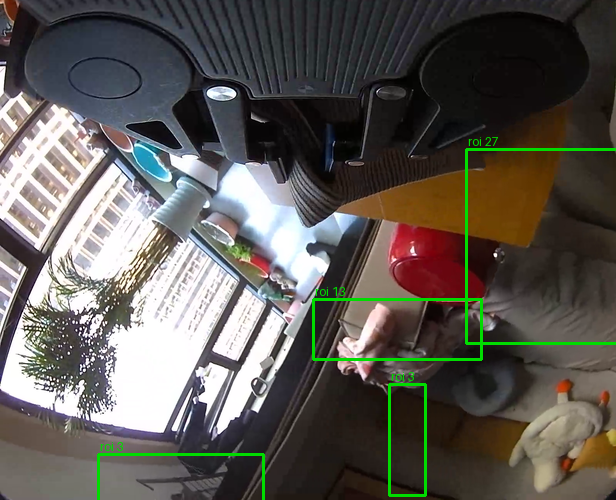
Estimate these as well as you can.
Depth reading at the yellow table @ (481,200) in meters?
Close to 0.36 m.
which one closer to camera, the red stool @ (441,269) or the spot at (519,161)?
It looks like the spot at (519,161) is nearer.
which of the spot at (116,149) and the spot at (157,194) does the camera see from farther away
Probably the spot at (157,194).
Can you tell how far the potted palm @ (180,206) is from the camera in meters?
The depth is 1.87 m.
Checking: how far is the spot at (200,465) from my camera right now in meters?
About 2.04 m.
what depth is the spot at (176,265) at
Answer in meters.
Somewhere near 2.52 m.
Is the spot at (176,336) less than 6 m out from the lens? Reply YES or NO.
YES
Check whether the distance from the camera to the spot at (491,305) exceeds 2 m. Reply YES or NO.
NO
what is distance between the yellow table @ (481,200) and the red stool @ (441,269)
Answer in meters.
Around 0.20 m, point to point.
